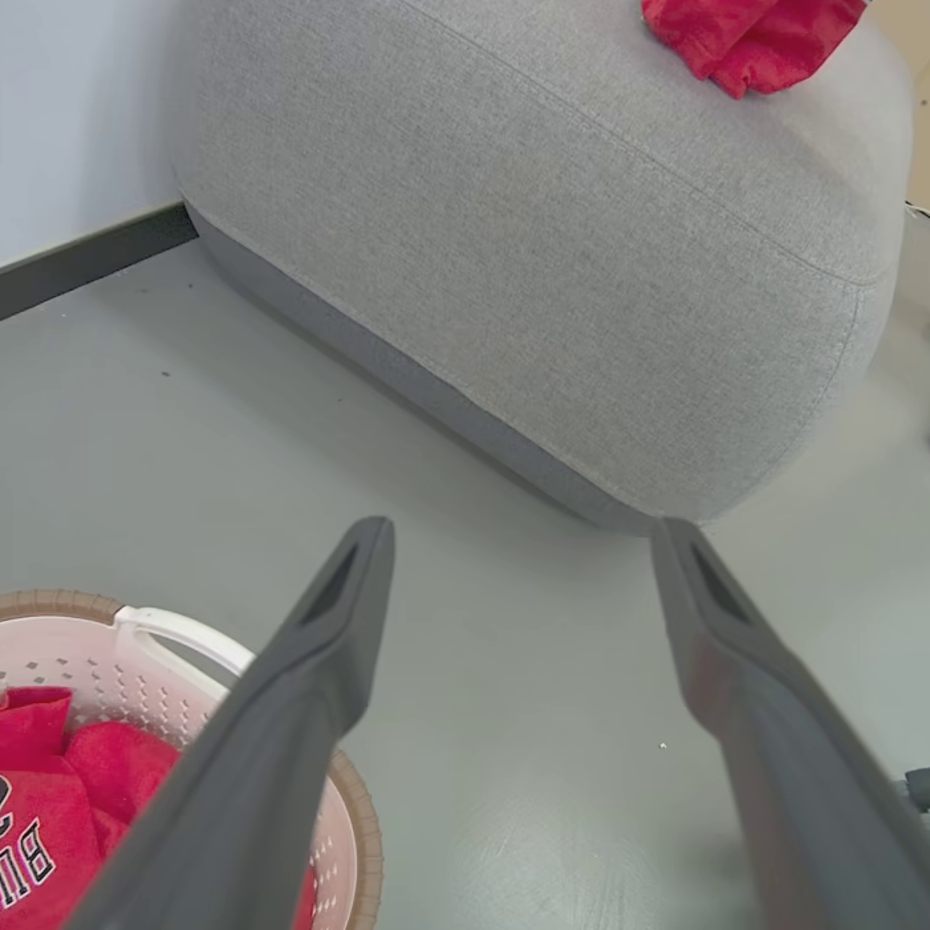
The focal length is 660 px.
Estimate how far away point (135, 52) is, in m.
0.486
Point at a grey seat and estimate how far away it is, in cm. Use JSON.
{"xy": [549, 224], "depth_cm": 40.4}
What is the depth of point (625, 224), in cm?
39.1
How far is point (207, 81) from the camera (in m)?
0.456
